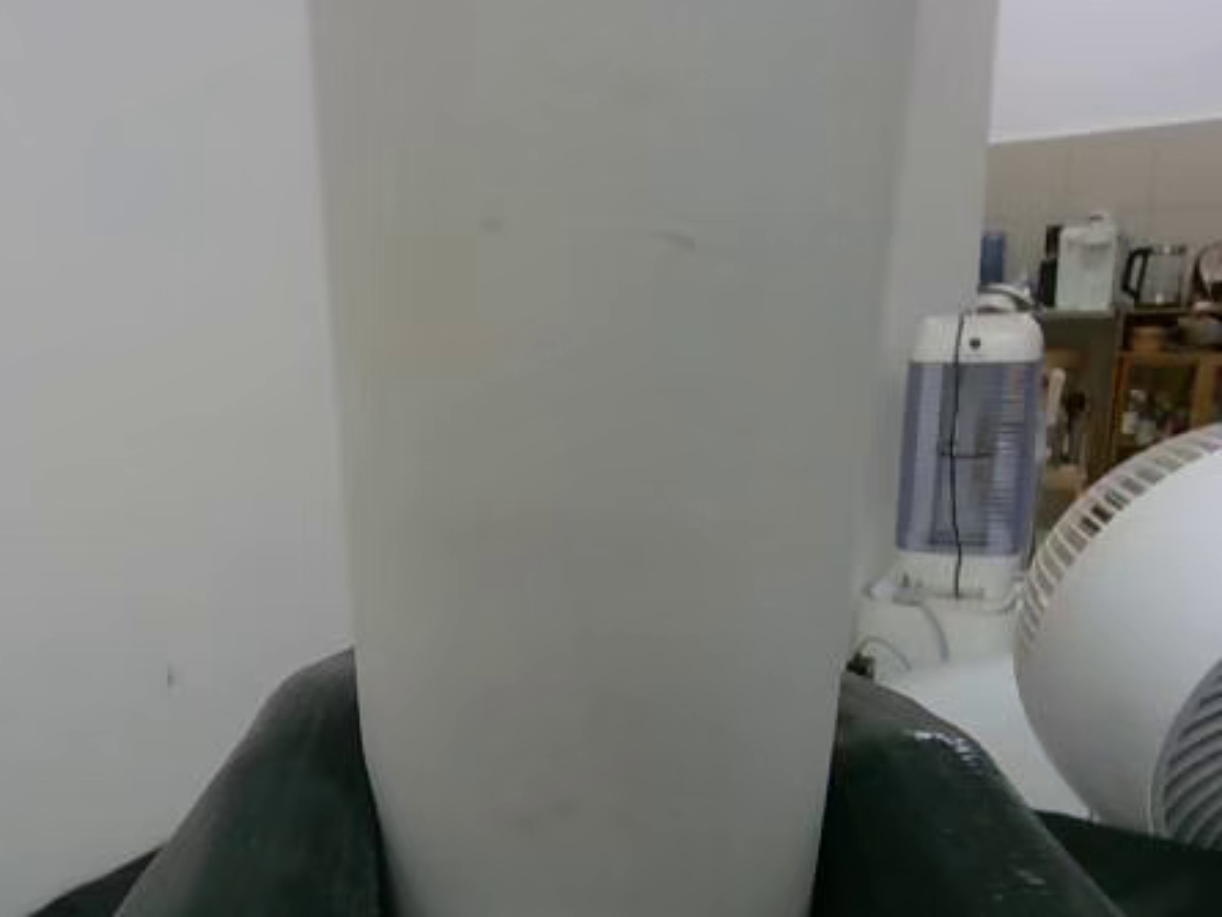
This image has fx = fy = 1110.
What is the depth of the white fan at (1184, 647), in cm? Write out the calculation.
Actual size ≈ 22.8 cm
Edge pixels: (1184, 435), (1184, 838)
Size in the image = 838 - 435 = 403 px
Depth = focal length * actual size / size in the image = 1110 * 22.8 / 403 = 62.8 cm
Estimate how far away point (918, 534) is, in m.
1.286
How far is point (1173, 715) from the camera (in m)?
0.577
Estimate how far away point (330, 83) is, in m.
0.062
